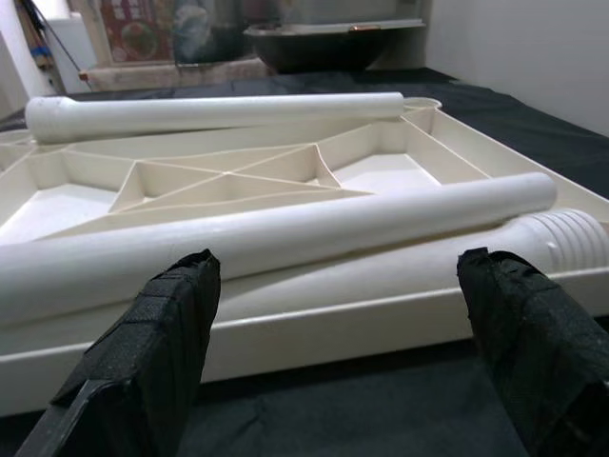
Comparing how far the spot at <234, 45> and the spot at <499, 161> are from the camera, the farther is the spot at <234, 45>.
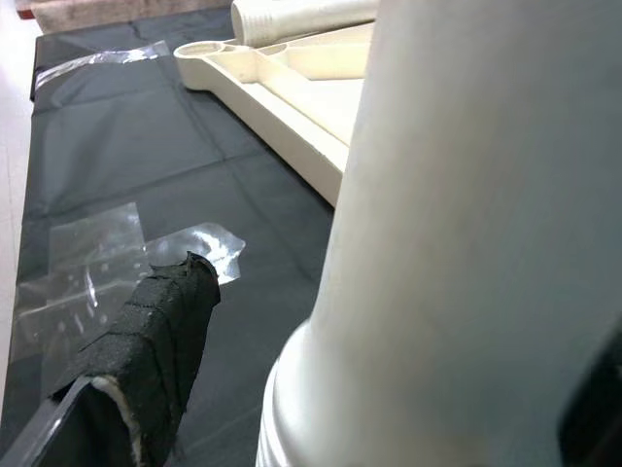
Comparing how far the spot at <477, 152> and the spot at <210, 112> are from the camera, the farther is the spot at <210, 112>.
